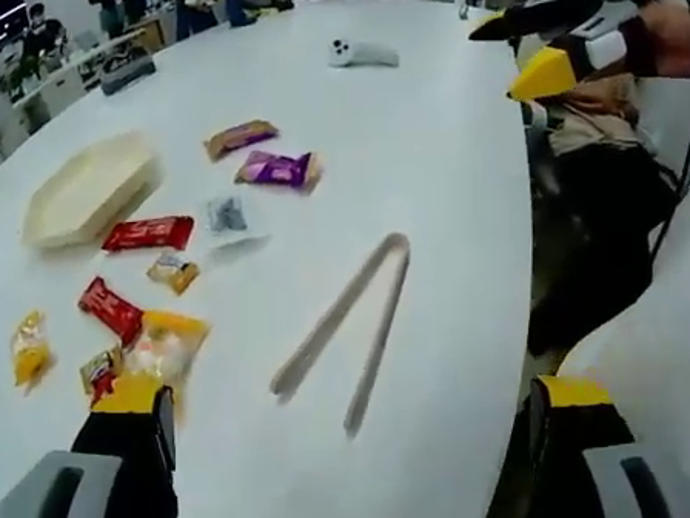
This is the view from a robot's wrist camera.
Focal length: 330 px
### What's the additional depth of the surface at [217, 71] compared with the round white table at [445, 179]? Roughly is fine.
279 millimeters.

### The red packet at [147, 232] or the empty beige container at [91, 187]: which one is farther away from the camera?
The empty beige container.

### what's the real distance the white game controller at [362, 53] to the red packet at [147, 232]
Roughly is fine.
479 millimeters.

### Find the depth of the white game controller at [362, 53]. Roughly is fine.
505 millimeters.

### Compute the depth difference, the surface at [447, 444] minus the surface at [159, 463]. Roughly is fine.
90 millimeters.

